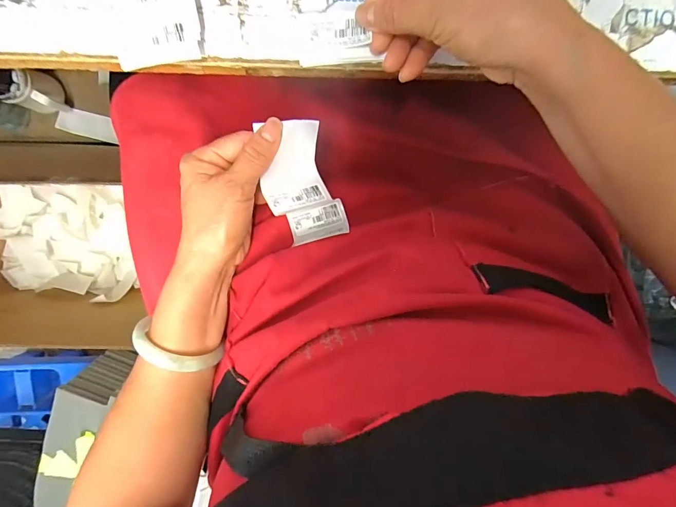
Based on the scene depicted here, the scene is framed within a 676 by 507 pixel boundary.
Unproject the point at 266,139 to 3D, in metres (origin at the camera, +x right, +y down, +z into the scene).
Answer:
(-0.053, -0.084, 0.271)

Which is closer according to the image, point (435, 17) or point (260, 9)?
point (435, 17)

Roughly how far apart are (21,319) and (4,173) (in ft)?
1.159

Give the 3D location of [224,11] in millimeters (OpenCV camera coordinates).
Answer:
(-82, -174, 262)

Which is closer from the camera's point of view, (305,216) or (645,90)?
(645,90)

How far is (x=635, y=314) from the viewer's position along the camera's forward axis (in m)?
0.308

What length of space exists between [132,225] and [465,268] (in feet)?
1.019

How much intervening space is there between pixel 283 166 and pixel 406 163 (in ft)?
0.516

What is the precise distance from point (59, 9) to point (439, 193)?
32.7 cm

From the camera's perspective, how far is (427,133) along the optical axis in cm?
39.2

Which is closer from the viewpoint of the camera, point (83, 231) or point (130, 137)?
point (130, 137)

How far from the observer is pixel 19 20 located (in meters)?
0.251

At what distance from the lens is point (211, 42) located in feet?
0.871

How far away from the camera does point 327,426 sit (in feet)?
0.654

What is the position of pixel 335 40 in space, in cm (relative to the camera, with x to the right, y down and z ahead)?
(-0.2, -15.1, 25.8)

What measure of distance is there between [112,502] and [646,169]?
1.353ft

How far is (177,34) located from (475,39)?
190mm

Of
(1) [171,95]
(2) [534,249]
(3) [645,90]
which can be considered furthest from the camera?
(1) [171,95]

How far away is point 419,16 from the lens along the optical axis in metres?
0.216

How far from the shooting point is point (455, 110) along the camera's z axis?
1.275 feet

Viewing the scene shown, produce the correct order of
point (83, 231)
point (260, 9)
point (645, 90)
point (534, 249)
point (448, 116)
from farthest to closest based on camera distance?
point (83, 231)
point (448, 116)
point (534, 249)
point (260, 9)
point (645, 90)

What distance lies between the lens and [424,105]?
0.398m

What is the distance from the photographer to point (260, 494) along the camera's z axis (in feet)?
0.598
